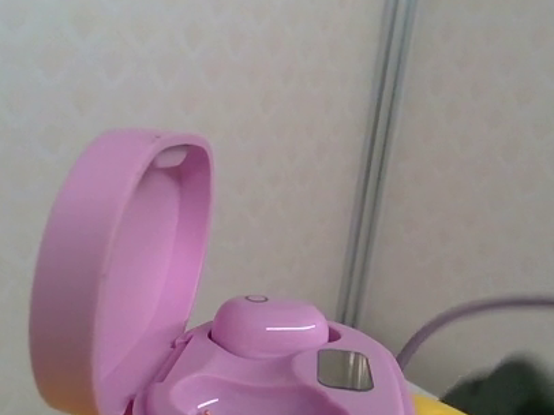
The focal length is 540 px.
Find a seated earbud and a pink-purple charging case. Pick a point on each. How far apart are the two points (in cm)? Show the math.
Seated earbud: at (253, 326), depth: about 9.1 cm
Pink-purple charging case: at (270, 412), depth: about 7.9 cm
Gap in the image plane: about 1.2 cm
Depth gap = 9.1 - 7.9 = 1.2 cm
Straight-line distance = sqrt(gap in the image plane^2 + depth gap^2) = sqrt(1.2^2 + 1.2^2) = 1.7 cm
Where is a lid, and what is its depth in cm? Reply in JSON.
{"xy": [141, 313], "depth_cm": 9.6}
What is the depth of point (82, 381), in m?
0.067
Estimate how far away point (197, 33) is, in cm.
59.2
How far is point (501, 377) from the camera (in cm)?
23.0
